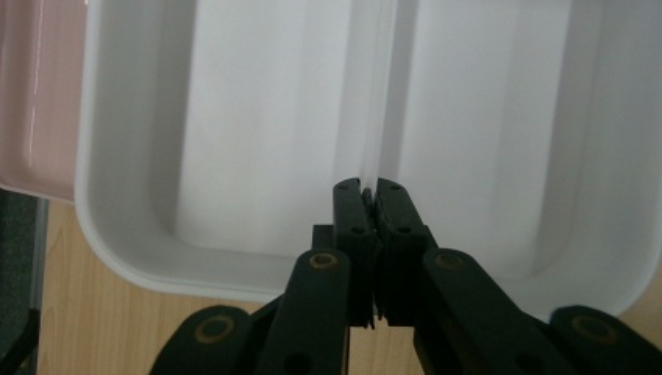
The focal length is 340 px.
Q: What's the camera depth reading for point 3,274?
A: approximately 1118 mm
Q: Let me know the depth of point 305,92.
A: approximately 176 mm
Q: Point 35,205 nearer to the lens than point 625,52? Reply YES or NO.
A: NO
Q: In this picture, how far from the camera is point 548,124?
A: approximately 170 mm
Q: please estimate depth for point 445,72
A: approximately 171 mm
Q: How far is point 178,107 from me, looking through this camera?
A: approximately 179 mm
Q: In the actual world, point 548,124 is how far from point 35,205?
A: approximately 1412 mm
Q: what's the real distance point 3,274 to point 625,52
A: approximately 1595 mm
